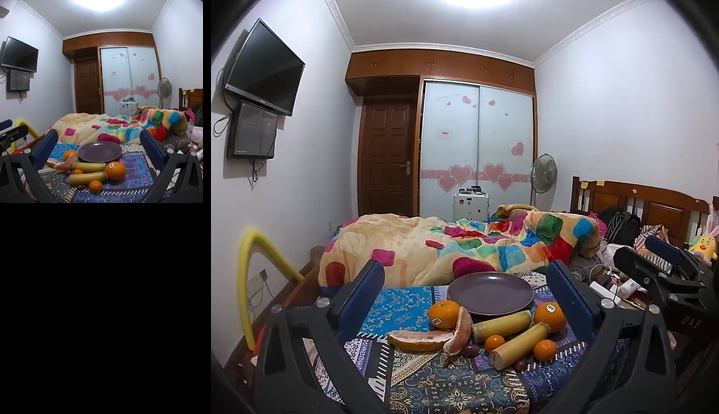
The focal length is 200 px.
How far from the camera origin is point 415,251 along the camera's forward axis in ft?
2.319

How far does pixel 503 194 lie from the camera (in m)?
2.379

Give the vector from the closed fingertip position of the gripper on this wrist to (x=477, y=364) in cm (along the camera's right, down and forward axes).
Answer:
(1.7, 19.9, 8.8)

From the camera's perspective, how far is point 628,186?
1.069 m

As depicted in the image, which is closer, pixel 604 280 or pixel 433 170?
pixel 604 280

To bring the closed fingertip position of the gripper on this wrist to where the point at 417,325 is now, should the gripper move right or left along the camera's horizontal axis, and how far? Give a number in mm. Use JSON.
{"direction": "left", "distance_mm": 90}

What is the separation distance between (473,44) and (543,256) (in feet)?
8.161

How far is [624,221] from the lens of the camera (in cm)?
93.2

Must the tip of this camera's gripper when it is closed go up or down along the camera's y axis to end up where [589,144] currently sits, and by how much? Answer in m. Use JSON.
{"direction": "up", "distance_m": 0.599}

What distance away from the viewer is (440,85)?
6.699 feet

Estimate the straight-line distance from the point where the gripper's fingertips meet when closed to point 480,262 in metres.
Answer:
0.548

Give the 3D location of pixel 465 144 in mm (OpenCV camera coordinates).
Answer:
(-2, -715, 2220)

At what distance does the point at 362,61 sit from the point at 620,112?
2.836 m

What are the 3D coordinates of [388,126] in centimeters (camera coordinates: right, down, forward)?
(-111.3, -115.7, 251.5)

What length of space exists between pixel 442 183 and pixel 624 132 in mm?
1933

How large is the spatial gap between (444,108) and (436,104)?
0.370 feet

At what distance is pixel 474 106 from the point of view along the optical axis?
2.164m

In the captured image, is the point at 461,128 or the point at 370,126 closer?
the point at 461,128

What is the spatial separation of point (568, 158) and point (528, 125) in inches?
31.76

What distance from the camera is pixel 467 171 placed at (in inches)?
89.25

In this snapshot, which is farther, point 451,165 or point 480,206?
point 451,165

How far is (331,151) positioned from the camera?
1.773 metres

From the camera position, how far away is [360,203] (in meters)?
2.583

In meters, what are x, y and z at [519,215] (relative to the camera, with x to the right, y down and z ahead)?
(0.314, 0.055, 1.098)

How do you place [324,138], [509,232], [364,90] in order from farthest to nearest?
1. [364,90]
2. [324,138]
3. [509,232]

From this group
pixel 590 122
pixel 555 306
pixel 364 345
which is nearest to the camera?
pixel 364 345

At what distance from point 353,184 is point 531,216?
2528 mm
